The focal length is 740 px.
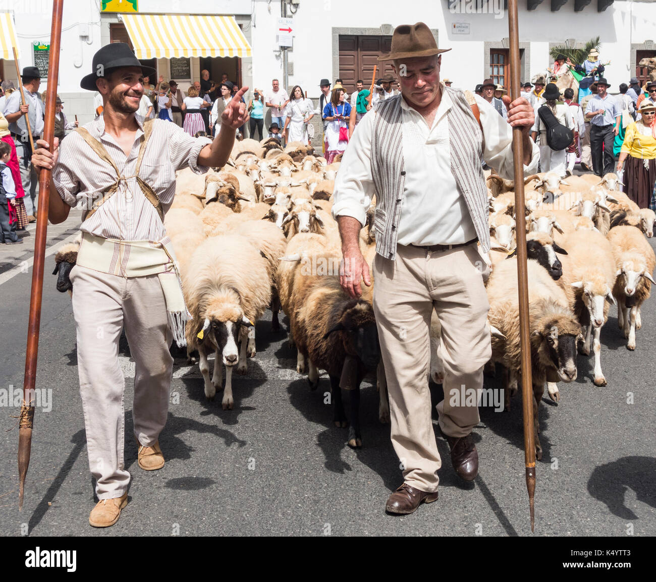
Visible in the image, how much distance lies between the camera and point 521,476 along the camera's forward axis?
4.06m

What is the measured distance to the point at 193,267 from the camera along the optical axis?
233 inches

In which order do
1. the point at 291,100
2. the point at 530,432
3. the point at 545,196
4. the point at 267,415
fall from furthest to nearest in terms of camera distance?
the point at 291,100
the point at 545,196
the point at 267,415
the point at 530,432

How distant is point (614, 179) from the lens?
1020 cm

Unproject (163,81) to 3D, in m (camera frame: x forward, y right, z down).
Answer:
(23.38, -5.17, -6.60)

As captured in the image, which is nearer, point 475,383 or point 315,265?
point 475,383

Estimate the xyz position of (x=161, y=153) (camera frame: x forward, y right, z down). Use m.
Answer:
(3.83, -0.86, -0.71)

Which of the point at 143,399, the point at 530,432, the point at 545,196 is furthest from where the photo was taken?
the point at 545,196

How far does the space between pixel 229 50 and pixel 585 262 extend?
15.7 metres

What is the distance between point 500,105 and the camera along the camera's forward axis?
50.1 feet

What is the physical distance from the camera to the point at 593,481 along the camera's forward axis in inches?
158

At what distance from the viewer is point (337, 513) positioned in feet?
12.0

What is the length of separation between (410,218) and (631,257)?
393 centimetres

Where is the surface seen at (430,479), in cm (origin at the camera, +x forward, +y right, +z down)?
(369, 51, 94)

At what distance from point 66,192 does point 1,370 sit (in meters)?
2.90

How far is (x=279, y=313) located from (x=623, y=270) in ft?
11.4

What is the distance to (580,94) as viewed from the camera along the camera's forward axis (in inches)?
776

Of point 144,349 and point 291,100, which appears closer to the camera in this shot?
point 144,349

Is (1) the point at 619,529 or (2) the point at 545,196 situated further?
(2) the point at 545,196

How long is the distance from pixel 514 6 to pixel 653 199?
9.47 metres

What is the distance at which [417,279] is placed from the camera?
3617 millimetres

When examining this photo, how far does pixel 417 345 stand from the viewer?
3.64 meters

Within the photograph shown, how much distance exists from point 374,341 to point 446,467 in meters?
0.83
